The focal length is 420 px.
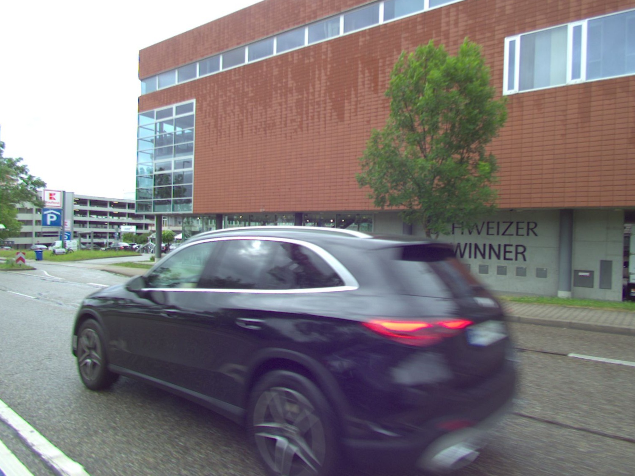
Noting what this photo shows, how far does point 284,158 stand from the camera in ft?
87.1

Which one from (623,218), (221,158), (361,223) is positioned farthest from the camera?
(221,158)

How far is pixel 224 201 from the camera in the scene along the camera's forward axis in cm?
2941

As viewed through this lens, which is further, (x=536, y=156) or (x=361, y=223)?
(x=536, y=156)

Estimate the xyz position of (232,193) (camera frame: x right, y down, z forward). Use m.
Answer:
(-5.93, -3.02, 29.05)

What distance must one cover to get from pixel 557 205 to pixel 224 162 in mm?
20469

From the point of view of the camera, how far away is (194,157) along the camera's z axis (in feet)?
103

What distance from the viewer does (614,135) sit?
56.8 ft

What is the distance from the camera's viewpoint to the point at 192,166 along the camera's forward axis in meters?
31.4

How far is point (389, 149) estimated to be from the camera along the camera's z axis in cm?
1423

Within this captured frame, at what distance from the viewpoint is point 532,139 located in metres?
18.9

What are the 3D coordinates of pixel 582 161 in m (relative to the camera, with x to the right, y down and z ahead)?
(10.90, -3.07, 17.88)

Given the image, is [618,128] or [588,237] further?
[588,237]

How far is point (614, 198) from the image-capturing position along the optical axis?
56.8ft

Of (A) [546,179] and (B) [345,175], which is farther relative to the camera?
(B) [345,175]

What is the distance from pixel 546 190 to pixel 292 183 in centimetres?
1379

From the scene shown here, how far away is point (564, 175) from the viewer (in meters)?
18.3

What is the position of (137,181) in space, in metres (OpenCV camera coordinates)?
(-15.39, -4.72, 35.45)

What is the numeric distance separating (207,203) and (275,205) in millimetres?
6361

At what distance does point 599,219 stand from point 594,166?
2881 millimetres

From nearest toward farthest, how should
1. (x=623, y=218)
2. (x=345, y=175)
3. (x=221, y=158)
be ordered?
(x=623, y=218) < (x=345, y=175) < (x=221, y=158)

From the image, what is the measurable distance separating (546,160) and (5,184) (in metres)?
37.8

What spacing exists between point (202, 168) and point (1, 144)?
50.9ft
